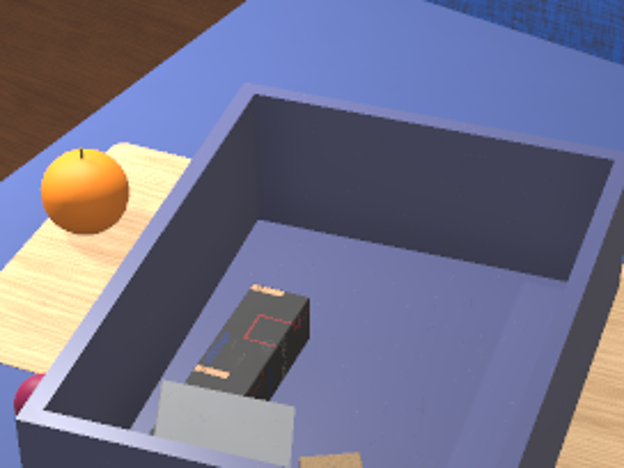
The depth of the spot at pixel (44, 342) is 1.43 m.
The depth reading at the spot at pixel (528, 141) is 1.42 m.
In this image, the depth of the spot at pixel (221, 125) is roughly 1.44 m.
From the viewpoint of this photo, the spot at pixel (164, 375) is 1.39 m away.
